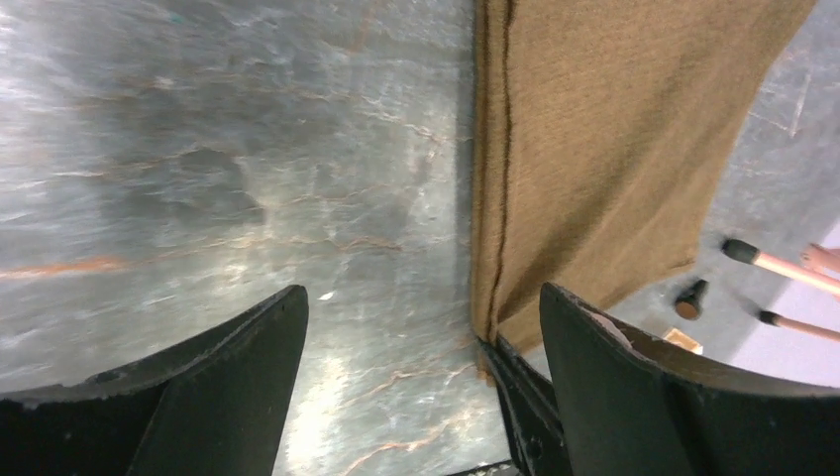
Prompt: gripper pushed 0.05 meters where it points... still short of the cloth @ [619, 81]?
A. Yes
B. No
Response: A. Yes

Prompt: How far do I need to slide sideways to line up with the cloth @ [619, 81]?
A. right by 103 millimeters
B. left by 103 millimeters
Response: A. right by 103 millimeters

